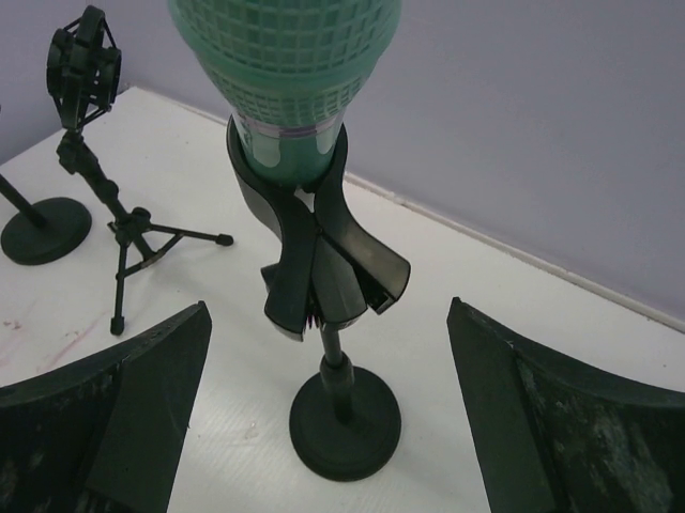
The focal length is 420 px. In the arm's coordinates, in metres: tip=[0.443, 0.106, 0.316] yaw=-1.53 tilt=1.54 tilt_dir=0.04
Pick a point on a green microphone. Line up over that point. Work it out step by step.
Green microphone: pixel (289, 61)
Going straight down, the gripper lands at: (328, 314)
Gap right in the image ≈ -0.003 m
Gap up in the image ≈ 0.005 m
Image right, in the arm's axes = (cos(yaw), sin(yaw)) = (cos(-1.53), sin(-1.53)) = (0.041, -0.999)
Image up, in the arm's axes = (-sin(yaw), cos(yaw)) = (0.999, 0.041)
Move = gap right × image right + gap up × image up = -0.003 × (0.041, -0.999) + 0.005 × (0.999, 0.041) = (0.005, 0.003) m
Target = tip + move = (0.443, 0.106) + (0.005, 0.003) = (0.448, 0.109) m
Length of the move = √(0.005² + 0.003²) = 0.006 m
Lined up before moving (within 0.02 m)? 0.006 < 0.02, so yes
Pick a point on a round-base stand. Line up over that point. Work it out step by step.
Round-base stand: pixel (344, 451)
Going straight down, the gripper lands at: (328, 314)
Gap right in the image ≈ -0.003 m
Gap up in the image ≈ 0.024 m, after correcting for the viewing angle (in raw pixels, the point is below the landing spot)
Image right, in the arm's axes = (cos(yaw), sin(yaw)) = (cos(-1.53), sin(-1.53)) = (0.041, -0.999)
Image up, in the arm's axes = (-sin(yaw), cos(yaw)) = (0.999, 0.041)
Move = gap right × image right + gap up × image up = -0.003 × (0.041, -0.999) + 0.024 × (0.999, 0.041) = (0.024, 0.004) m
Target = tip + move = (0.443, 0.106) + (0.024, 0.004) = (0.467, 0.110) m
Length of the move = √(0.024² + 0.004²) = 0.024 m
Lined up before moving (within 0.02 m)? 0.024 ≥ 0.02, so no
